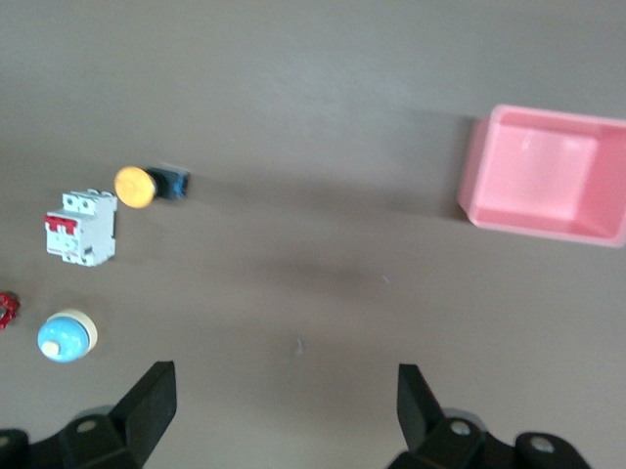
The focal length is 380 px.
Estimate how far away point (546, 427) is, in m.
0.487
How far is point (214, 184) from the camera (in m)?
0.435
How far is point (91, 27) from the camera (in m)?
0.401
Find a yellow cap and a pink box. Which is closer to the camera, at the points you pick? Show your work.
Yellow cap: pixel (135, 188), depth ≈ 35.9 cm
Pink box: pixel (544, 175), depth ≈ 40.9 cm
Compare the depths: 35.9 < 40.9
Closer: yellow cap
